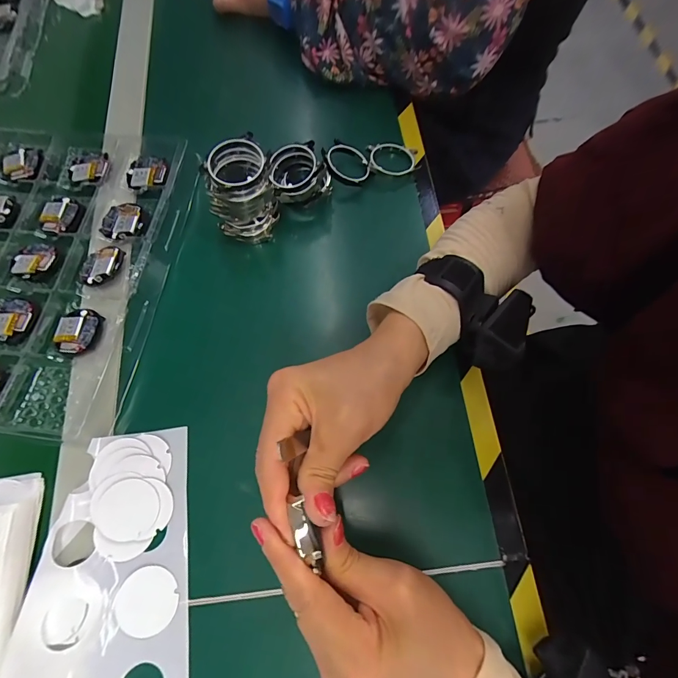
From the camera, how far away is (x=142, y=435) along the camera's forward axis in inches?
11.25

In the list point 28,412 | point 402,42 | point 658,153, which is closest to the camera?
point 658,153

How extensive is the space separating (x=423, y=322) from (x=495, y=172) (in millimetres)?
603

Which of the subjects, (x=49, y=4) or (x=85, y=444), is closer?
(x=85, y=444)

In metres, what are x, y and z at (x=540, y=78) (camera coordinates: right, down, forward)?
(0.307, -0.398, 0.564)

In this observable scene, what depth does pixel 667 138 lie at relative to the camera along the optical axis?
0.206 m

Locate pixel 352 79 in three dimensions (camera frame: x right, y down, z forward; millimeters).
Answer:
(15, -289, 410)

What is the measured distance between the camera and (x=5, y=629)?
233mm

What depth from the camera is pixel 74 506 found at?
26.4cm

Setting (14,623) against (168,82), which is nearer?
(14,623)

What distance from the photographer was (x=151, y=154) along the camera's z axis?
388mm

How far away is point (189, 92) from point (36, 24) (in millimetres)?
213

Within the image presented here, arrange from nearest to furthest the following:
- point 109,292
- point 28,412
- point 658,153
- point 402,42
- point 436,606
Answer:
point 436,606
point 658,153
point 28,412
point 109,292
point 402,42

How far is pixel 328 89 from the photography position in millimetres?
434

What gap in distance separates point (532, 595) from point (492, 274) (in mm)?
222

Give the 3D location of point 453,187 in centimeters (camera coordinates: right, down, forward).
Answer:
(21.8, -28.9, 70.2)

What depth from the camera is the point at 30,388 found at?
0.303 m

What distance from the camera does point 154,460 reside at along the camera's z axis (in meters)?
0.281

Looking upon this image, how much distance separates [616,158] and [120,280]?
1.272ft

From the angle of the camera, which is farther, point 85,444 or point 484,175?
point 484,175

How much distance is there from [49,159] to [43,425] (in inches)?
11.30

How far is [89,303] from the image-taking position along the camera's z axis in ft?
1.075

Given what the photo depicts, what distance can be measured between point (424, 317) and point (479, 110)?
1.577 ft
